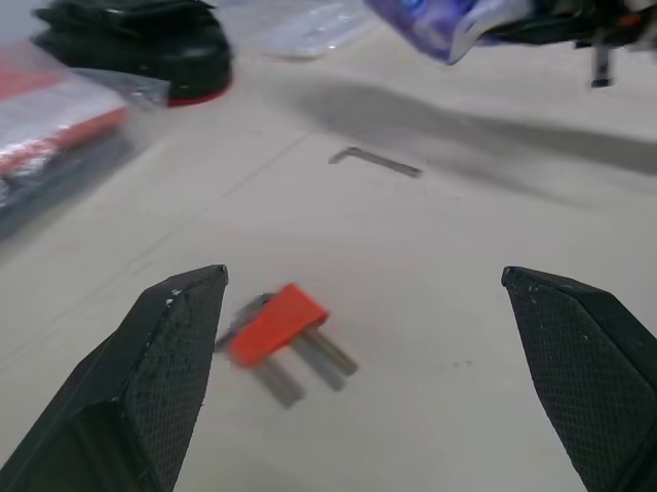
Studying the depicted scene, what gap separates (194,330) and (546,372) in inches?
2.85

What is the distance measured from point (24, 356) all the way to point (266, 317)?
0.128 meters

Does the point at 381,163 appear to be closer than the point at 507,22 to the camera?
No

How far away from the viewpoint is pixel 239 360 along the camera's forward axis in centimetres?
20.6

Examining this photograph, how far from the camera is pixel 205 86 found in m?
0.439

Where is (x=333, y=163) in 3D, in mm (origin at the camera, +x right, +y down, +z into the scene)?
(4, -71, 341)

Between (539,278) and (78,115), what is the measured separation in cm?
34.4

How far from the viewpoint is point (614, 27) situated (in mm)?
273

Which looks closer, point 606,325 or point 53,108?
point 606,325

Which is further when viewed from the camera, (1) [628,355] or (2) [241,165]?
(2) [241,165]

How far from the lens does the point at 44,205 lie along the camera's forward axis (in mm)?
293

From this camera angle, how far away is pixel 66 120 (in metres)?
0.301

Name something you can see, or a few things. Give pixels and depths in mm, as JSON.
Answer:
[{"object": "holder", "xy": [275, 322], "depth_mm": 217}, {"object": "hex key", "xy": [375, 160], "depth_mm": 344}]

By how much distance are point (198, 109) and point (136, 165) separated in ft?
0.382

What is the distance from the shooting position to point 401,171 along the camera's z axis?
331 mm

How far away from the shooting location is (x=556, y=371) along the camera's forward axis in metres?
0.080

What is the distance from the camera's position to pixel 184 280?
0.278 feet

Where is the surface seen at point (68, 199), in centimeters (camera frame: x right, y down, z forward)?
(-20.0, -3.7, 30.8)
